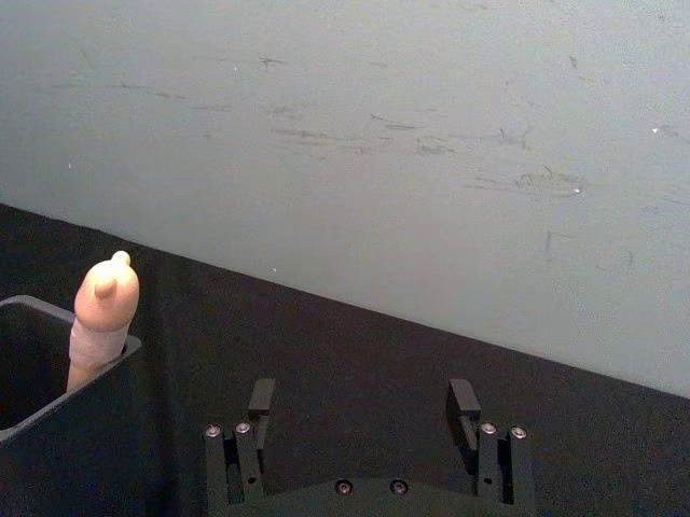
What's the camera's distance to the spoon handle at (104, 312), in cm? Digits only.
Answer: 12.5
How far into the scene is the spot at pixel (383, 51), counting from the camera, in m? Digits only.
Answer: 0.346
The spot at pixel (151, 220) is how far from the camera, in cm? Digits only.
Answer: 49.8
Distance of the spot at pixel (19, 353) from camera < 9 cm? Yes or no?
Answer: no
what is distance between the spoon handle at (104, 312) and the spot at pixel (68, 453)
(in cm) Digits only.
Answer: 4.5
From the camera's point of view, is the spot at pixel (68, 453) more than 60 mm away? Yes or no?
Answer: yes
